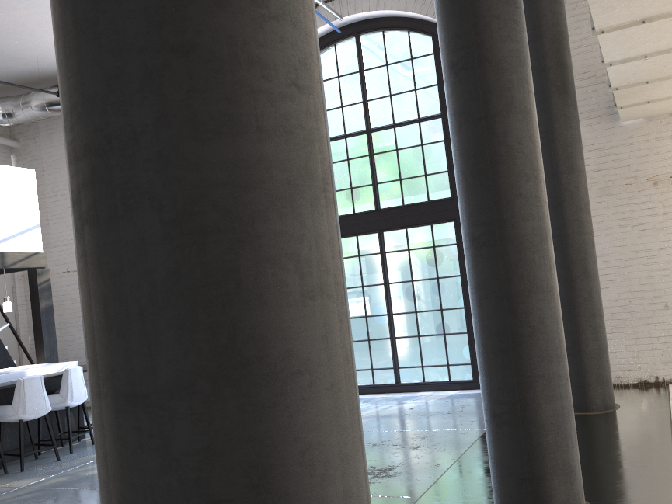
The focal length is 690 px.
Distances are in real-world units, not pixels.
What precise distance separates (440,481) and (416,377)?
432 cm

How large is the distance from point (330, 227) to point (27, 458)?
751 centimetres

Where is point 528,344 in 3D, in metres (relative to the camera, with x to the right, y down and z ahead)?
(1.10, 0.53, 3.92)

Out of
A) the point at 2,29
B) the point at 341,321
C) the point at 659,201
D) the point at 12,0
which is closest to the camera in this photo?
the point at 341,321

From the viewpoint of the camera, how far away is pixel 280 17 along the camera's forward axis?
1269 millimetres

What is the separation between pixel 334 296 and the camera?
51.2 inches

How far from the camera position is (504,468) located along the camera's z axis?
3.99m

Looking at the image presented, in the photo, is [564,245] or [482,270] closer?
[482,270]

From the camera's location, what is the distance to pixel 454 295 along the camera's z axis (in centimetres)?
904

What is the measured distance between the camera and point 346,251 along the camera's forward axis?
969cm

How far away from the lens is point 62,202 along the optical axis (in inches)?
455

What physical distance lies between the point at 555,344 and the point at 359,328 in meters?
5.74

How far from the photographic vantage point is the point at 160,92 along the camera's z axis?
46.1 inches

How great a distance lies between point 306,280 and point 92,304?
39 cm

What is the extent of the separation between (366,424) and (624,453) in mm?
2904

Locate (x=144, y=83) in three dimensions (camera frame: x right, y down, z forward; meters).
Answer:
(-0.32, -0.29, 1.18)

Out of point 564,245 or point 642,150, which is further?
point 642,150

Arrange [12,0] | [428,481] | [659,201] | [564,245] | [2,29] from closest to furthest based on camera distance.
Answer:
[428,481] → [564,245] → [659,201] → [12,0] → [2,29]

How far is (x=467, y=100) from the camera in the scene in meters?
4.08

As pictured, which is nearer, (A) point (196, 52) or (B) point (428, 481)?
(A) point (196, 52)

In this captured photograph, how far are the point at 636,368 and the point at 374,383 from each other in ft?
11.1

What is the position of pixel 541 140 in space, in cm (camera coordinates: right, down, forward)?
(205, -112, 690)

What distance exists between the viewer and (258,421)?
45.4 inches
